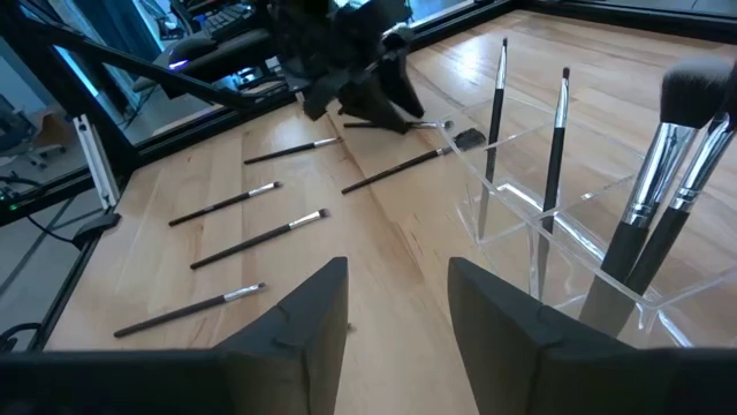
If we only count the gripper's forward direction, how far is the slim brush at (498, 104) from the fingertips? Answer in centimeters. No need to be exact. 18
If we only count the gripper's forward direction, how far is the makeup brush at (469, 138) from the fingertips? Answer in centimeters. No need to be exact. 29
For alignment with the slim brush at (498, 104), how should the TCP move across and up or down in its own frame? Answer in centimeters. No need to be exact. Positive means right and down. 8, -3
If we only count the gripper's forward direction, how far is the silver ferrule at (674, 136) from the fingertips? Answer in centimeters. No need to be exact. 6
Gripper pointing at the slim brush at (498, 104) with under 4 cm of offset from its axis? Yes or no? No
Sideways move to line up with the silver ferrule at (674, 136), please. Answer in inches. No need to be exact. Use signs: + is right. 5
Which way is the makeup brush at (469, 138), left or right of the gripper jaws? right
